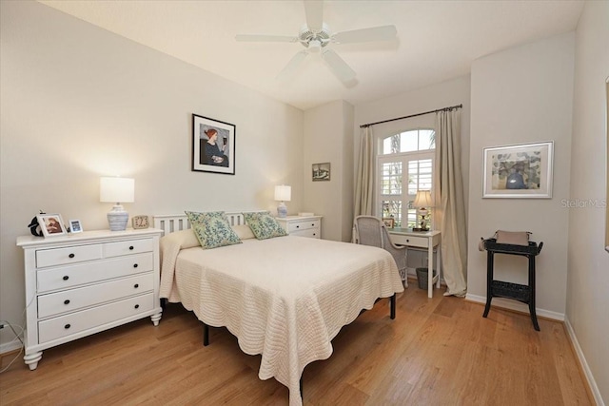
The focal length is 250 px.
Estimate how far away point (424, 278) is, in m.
3.480
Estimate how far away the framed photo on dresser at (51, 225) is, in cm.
202.1
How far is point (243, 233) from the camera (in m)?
3.229
